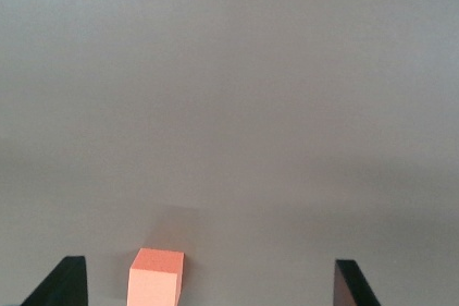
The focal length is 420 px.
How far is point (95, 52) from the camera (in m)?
0.536
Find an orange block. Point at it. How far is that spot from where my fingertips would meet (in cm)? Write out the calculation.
Where the fingertips would meet: at (214, 267), depth ~ 16.4 cm
Orange block: at (156, 269), depth ~ 53.2 cm
Forward = object depth - fingertip depth = 53.2 - 16.4 = 36.8 cm
Right of the fingertips ~ -9.8 cm
Down from the fingertips ~ 13.7 cm
Distance = sqrt(forward**2 + right**2 + down**2) = sqrt(36.8**2 + (-9.8)**2 + 13.7**2) = 40.5 cm
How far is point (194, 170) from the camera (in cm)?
56.0
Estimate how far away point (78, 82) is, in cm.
54.2
